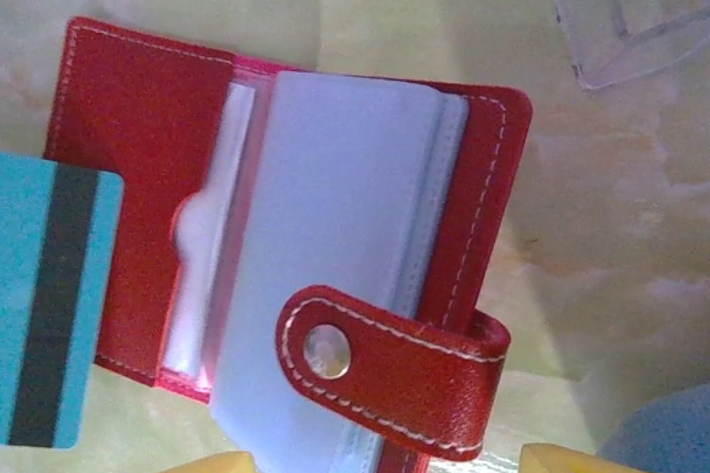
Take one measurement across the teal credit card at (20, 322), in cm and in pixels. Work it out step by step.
True size ≈ 8.5 cm
Edges: (13, 444), (30, 157)
Apparent size = √((30 − 13)² + (444 − 157)²) = 288 px
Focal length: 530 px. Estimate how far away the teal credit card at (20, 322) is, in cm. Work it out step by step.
Distance from the camera = focal length × true size / apparent size = 530 × 8.5 / 288 = 15.6 cm
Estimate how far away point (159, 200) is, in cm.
16.1
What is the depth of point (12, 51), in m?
0.18
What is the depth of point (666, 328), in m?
0.13
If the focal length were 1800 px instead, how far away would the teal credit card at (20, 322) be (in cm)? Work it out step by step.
Distance from the camera = focal length × true size / apparent size = 1800 × 8.5 / 288 = 53.1 cm
